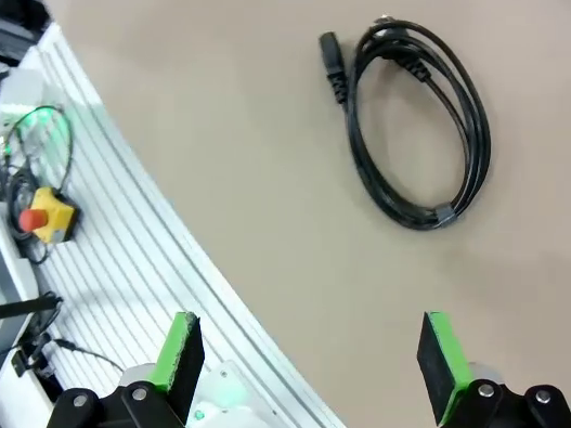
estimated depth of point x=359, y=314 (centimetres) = 32.0
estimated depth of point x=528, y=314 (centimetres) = 26.8
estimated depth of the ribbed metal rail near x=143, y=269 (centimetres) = 59.5
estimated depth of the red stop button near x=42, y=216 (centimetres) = 59.0
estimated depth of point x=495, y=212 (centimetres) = 28.1
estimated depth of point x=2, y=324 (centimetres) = 67.8
